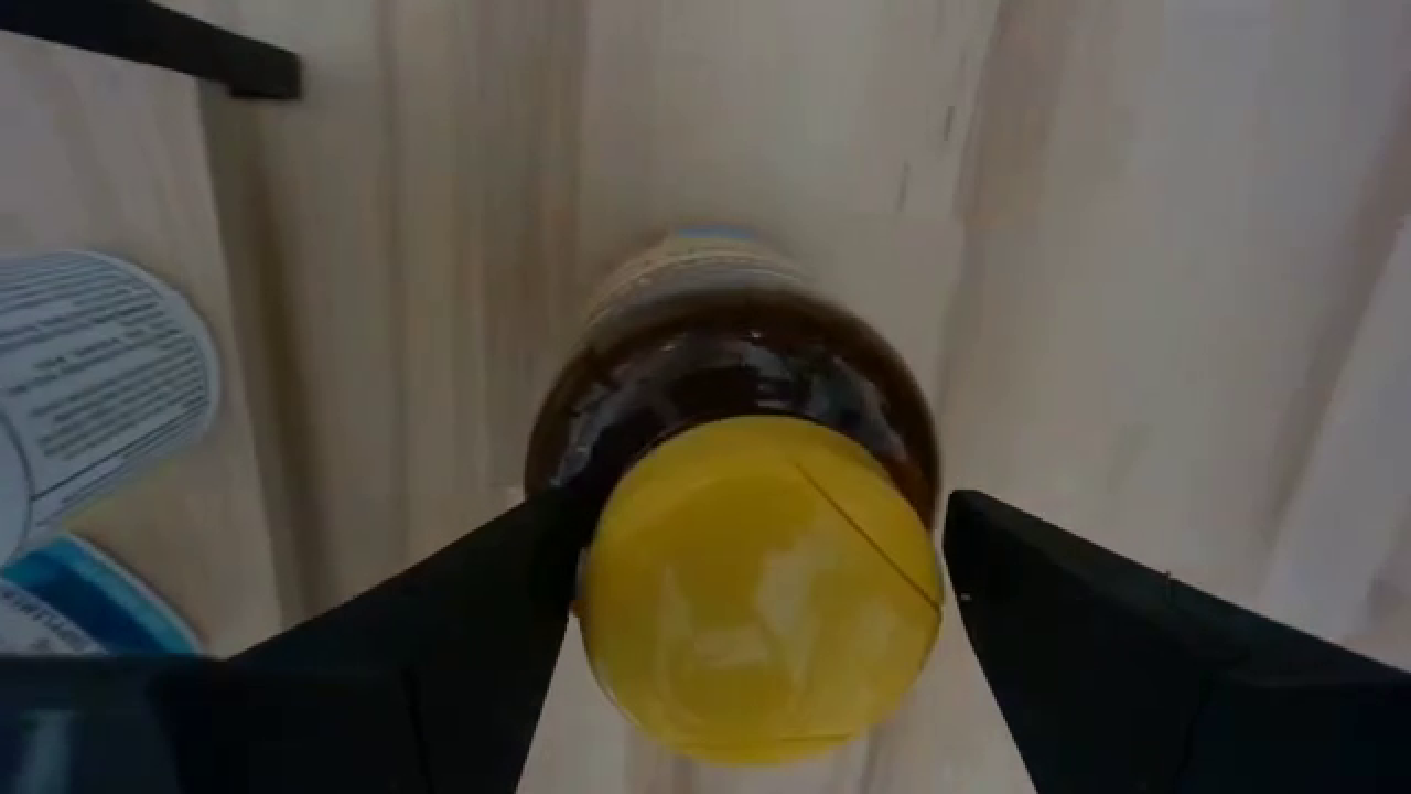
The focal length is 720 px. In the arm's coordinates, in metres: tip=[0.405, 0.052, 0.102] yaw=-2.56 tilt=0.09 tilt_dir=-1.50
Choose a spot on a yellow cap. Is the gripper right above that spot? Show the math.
Yellow cap: pixel (761, 578)
Where the gripper would land: (776, 528)
Gap right in the picture ≈ -0.004 m
Gap up in the picture ≈ 0.004 m
Picture right, in the arm's axes = (cos(yaw), sin(yaw)) = (cos(-2.56), sin(-2.56)) = (-0.836, -0.549)
Picture up, in the arm's axes = (-sin(yaw), cos(yaw)) = (0.549, -0.836)
Move = gap right × picture right + gap up × picture up = -0.004 × (-0.836, -0.549) + 0.004 × (0.549, -0.836) = (0.006, -0.001) m
Goal = tip + move = (0.405, 0.052) + (0.006, -0.001) = (0.411, 0.051) m
Distance to move = √(0.006² + (-0.001)²) = 0.006 m
Lined up (within 0.02 m)? 0.006 < 0.02, so yes
